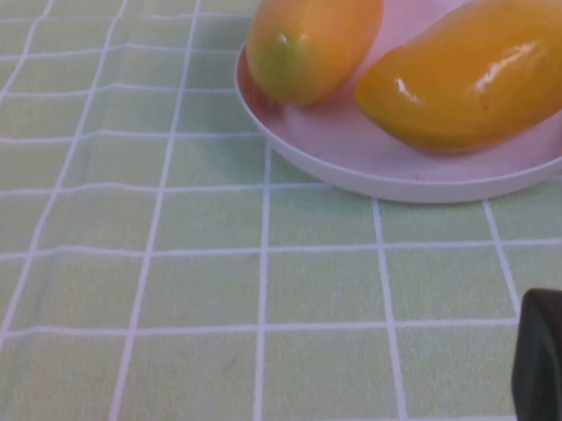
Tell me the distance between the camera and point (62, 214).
The camera's distance to point (62, 214) comes out to 31.7 cm.

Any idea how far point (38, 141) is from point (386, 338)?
The distance of point (38, 141) from point (386, 338) is about 20.5 cm.

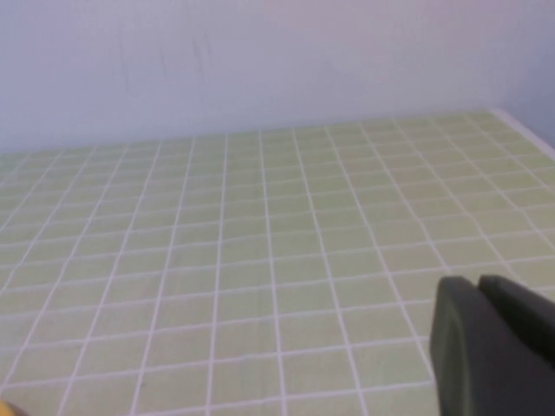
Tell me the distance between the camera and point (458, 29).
The camera's distance to point (458, 29) comes out to 70.4 cm.

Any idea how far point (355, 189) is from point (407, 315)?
The distance of point (355, 189) from point (407, 315) is about 21.3 cm.

